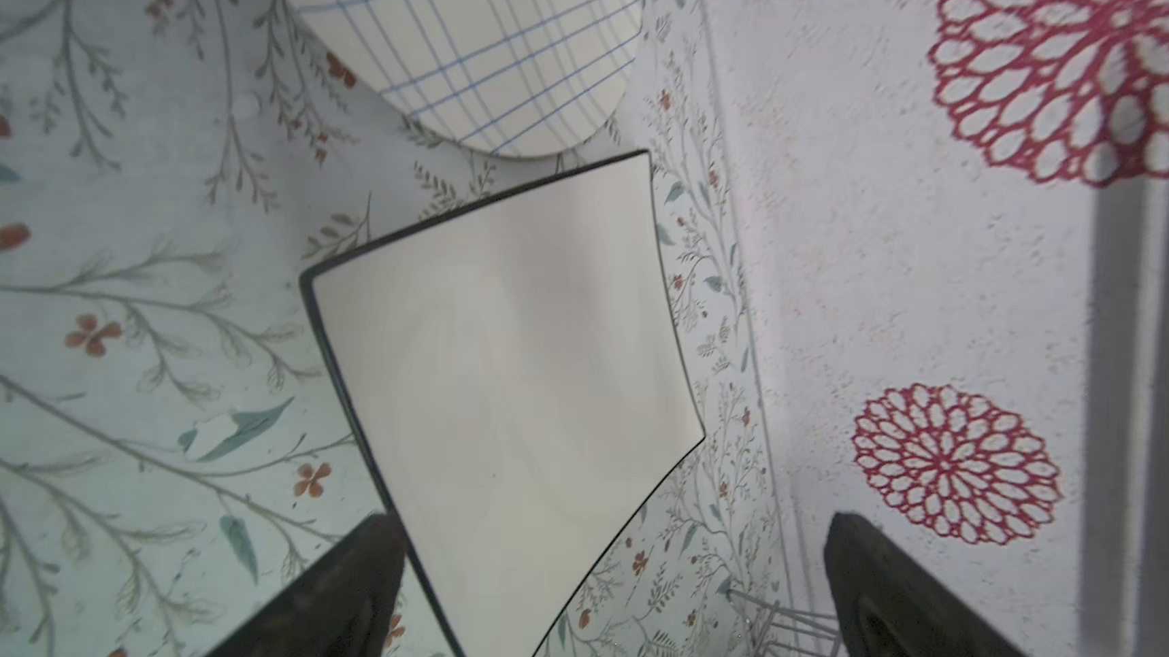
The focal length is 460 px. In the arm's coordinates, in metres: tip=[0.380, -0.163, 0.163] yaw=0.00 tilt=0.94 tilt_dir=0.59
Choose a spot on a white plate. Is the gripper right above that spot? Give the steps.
White plate: at (509, 354)
Where the gripper would land: (353, 417)
Error right in the picture ≈ 0.078 m
Error up in the picture ≈ 0.014 m
Picture right, in the arm's axes = (cos(yaw), sin(yaw)) = (cos(0.00), sin(0.00)) = (1.000, 0.000)
Picture up, in the arm's axes = (-sin(yaw), cos(yaw)) = (0.000, 1.000)
Move = error right × picture right + error up × picture up = 0.078 × (1.000, 0.000) + 0.014 × (0.000, 1.000) = (0.078, 0.014) m
Target = tip + move = (0.380, -0.163) + (0.078, 0.014) = (0.458, -0.149) m
Distance to move = √(0.078² + 0.014²) = 0.079 m
Lined up (within 0.02 m)? 0.079 ≥ 0.02, so no
